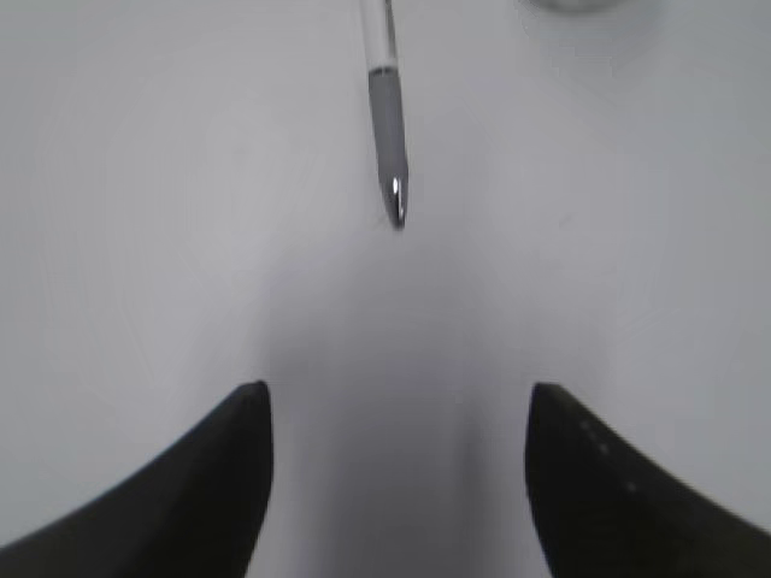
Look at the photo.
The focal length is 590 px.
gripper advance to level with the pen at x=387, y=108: 11.8 centimetres
